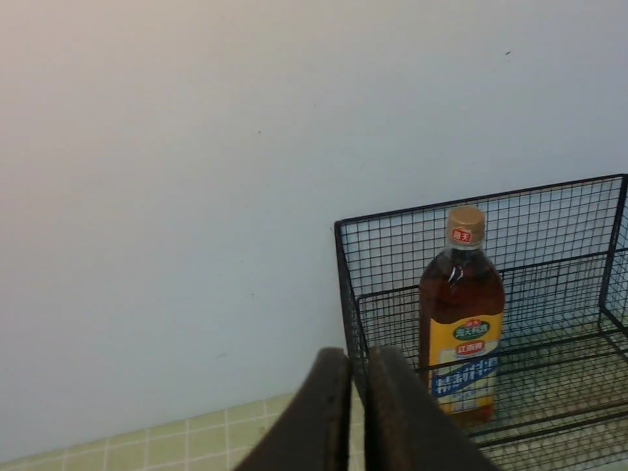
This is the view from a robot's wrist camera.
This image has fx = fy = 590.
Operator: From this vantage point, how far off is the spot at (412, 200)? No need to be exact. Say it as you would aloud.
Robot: sixty-four centimetres
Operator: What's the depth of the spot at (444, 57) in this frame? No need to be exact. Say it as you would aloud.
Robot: fifty-six centimetres
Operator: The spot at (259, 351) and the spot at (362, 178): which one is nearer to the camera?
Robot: the spot at (362, 178)
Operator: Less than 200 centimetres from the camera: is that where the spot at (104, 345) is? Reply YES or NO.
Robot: YES
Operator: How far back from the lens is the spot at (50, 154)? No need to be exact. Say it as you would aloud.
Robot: fifty-three centimetres
